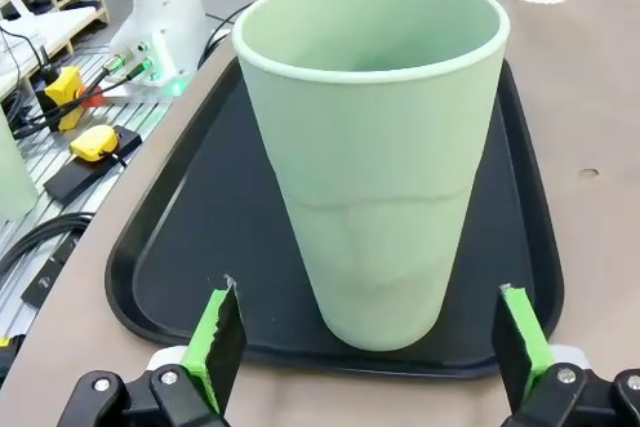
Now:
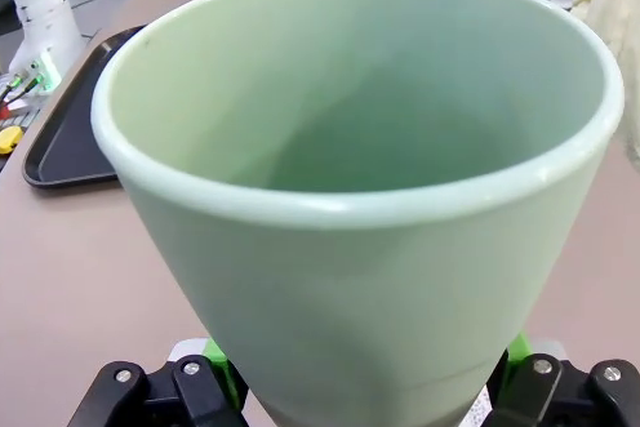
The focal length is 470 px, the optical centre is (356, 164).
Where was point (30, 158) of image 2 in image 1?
[120, 256]
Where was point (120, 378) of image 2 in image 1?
on the gripper
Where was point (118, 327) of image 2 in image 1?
out of view
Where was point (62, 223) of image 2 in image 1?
hidden
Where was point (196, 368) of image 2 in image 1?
on the gripper
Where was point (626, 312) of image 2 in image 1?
out of view
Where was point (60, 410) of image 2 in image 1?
out of view
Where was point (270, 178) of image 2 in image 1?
out of view
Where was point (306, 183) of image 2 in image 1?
out of view
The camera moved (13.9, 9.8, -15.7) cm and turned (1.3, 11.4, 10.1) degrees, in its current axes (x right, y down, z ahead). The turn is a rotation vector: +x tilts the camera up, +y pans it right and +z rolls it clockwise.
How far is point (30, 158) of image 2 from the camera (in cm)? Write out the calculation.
Same point in image 1: (120, 256)
Lens distortion: too large to triangulate
Depth by eye ≈ 38.5 cm
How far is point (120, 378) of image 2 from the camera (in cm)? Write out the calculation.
Same point in image 1: it moves with the camera, so can't triangulate
Depth by eye ≈ 8.8 cm
